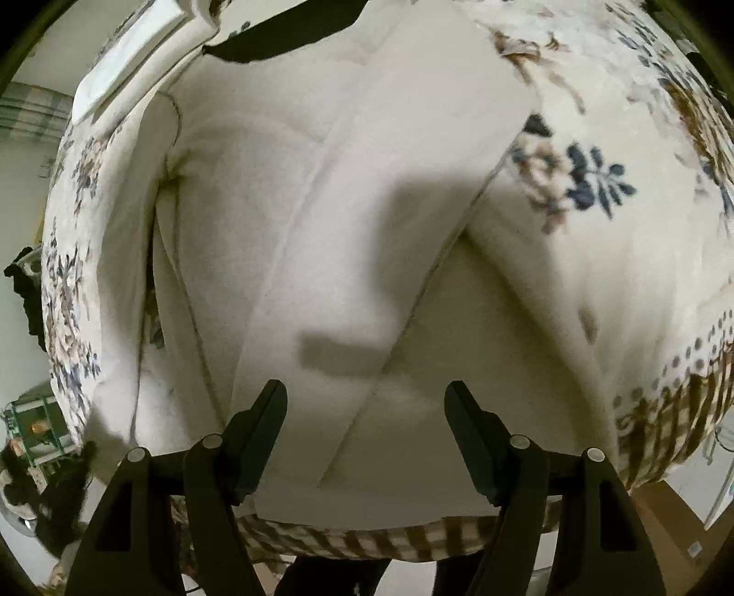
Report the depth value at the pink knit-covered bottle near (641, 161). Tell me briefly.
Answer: I can't find the pink knit-covered bottle in this picture.
